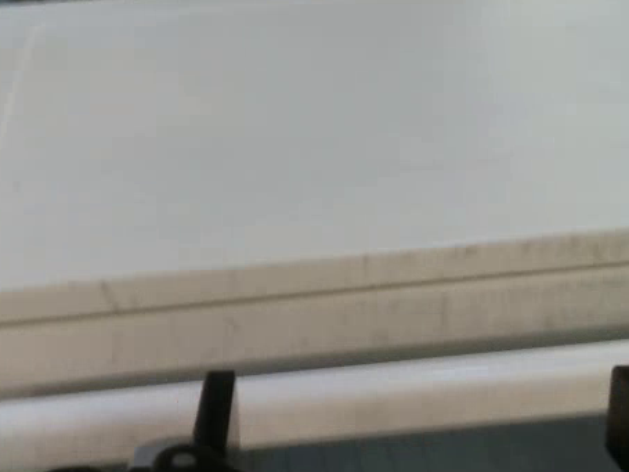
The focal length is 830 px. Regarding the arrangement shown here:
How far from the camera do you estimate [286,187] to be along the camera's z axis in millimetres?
357

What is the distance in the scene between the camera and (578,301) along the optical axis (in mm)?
343

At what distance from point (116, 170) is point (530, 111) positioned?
7.73 inches

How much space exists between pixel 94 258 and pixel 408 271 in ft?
0.398

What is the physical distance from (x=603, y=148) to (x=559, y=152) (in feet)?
0.064

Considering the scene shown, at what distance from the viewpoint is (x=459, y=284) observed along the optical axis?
1.090 feet

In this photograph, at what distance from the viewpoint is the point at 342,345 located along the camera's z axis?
1.107ft

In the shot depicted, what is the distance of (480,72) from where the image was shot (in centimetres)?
44.2

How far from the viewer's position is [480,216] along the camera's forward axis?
33.8 centimetres

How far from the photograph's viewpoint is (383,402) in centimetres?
29.3

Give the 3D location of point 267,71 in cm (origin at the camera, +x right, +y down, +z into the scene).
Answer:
(-2.5, -8.9, 45.2)

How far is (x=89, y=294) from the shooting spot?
30.9 cm

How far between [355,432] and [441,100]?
0.190 metres

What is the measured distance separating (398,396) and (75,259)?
0.433ft

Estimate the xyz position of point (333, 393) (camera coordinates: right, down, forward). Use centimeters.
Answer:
(0.7, 5.5, 29.2)

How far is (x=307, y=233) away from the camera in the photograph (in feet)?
1.084

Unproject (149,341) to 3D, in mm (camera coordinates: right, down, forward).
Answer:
(-64, 41, 324)

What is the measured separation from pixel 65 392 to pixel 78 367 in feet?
0.042

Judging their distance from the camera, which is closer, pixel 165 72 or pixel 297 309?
pixel 297 309

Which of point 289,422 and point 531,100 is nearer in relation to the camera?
point 289,422
